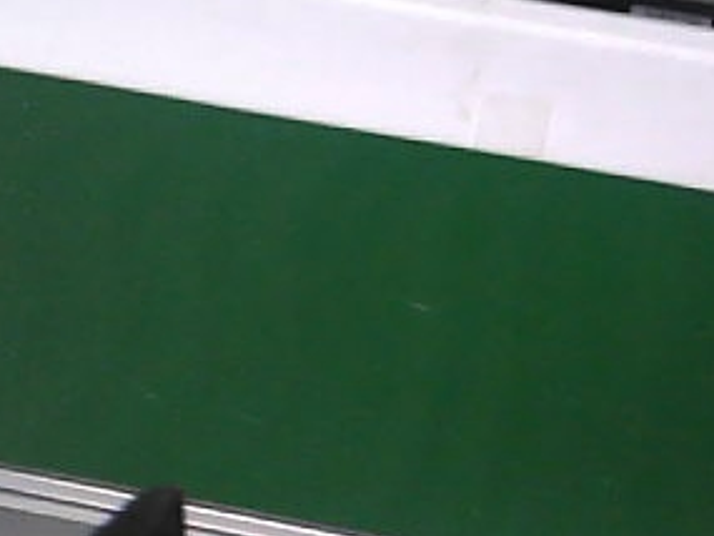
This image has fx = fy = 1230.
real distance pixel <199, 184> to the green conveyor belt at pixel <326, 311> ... 7 centimetres
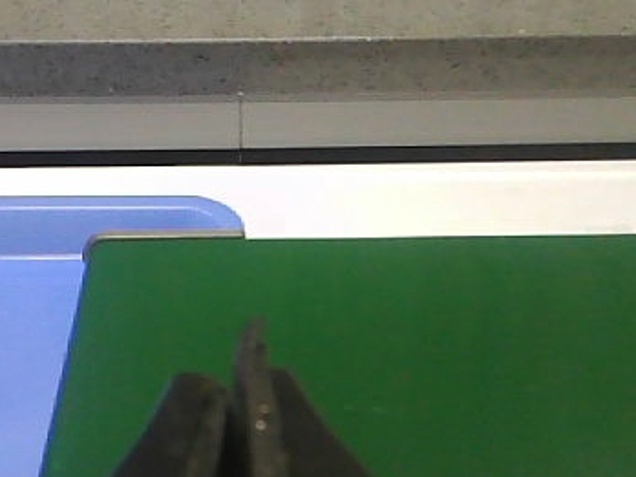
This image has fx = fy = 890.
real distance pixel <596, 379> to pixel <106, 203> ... 29 centimetres
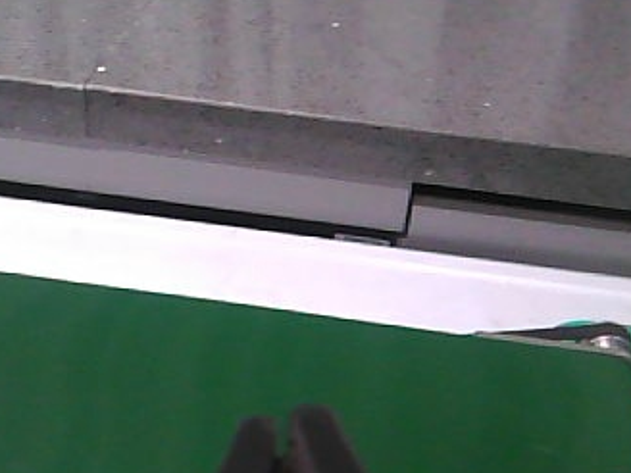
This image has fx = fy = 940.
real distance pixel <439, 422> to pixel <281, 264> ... 24 centimetres
